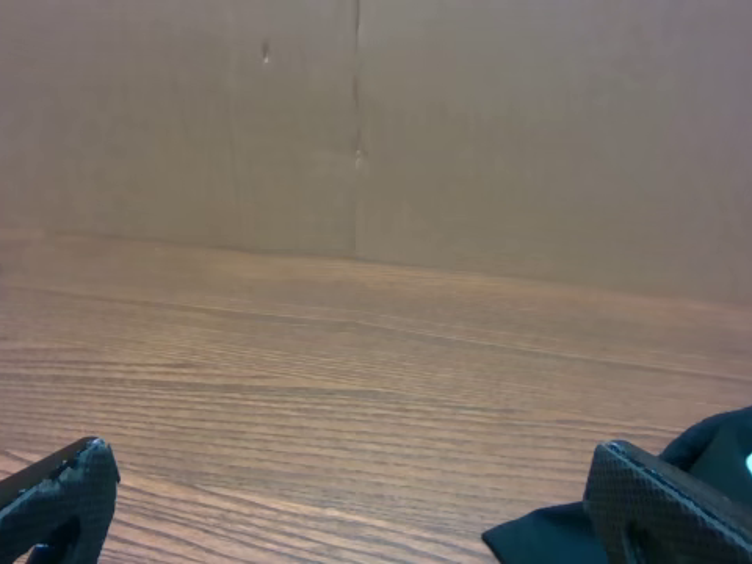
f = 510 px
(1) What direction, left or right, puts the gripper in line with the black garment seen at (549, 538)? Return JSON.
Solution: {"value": "right"}
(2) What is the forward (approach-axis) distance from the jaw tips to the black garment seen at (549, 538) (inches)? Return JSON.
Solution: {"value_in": 5}
